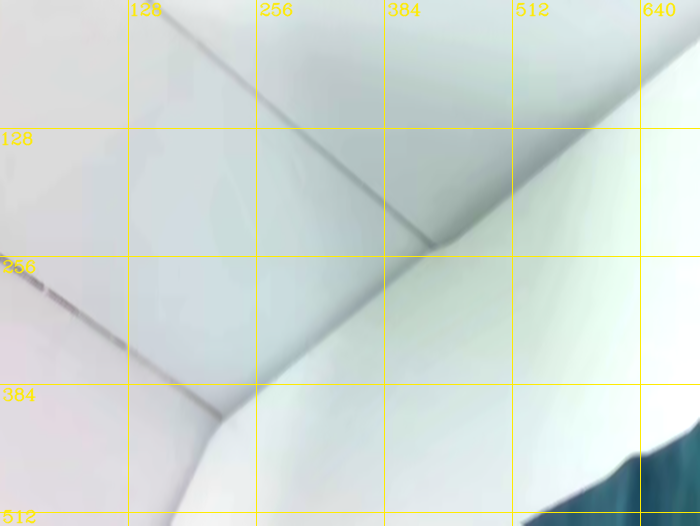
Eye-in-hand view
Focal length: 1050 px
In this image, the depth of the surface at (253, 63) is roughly 39 inches.
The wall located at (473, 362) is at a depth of 32 inches.
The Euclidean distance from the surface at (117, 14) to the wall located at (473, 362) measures 19 inches.
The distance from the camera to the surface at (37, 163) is 45 inches.
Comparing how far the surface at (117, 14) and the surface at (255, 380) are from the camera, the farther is the surface at (255, 380).
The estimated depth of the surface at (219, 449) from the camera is 49 inches.
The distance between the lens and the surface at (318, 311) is 46 inches.
